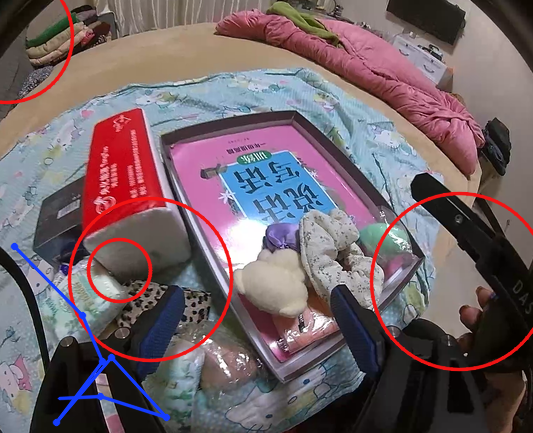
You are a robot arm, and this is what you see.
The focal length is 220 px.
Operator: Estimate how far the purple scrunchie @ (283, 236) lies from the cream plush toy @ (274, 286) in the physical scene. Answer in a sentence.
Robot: I'd say 5.2 cm.
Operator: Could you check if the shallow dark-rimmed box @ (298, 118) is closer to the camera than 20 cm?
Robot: no
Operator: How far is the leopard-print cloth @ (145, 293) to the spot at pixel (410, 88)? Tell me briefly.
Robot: Somewhere around 86.5 cm.
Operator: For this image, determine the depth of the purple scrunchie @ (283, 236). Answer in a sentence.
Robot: The purple scrunchie @ (283, 236) sits about 19.4 cm away.
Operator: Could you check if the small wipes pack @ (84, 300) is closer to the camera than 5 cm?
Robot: no
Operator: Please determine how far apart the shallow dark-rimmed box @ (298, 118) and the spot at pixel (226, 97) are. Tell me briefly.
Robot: About 16.3 cm.
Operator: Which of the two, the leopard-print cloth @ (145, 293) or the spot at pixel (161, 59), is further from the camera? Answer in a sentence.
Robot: It's the spot at pixel (161, 59).
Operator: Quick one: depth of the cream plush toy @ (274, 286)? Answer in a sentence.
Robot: The depth is 15.5 cm.
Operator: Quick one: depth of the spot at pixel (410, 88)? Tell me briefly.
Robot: Roughly 52.4 cm.
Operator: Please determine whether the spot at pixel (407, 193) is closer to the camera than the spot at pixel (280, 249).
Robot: no
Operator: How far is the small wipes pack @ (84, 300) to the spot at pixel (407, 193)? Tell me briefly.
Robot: ~44.8 cm
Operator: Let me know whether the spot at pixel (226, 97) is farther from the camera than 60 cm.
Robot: no
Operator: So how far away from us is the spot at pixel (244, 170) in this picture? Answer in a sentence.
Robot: I'd estimate 27.2 cm.
